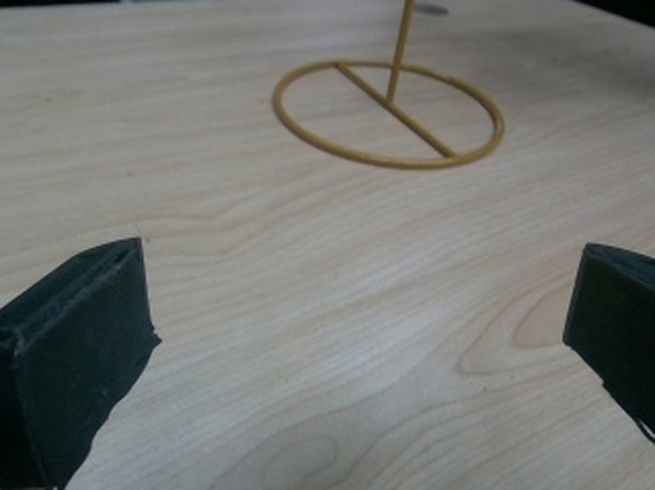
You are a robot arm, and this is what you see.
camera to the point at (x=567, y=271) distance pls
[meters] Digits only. 0.208
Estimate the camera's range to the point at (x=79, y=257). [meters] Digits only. 0.080
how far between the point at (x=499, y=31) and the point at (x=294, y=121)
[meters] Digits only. 0.325
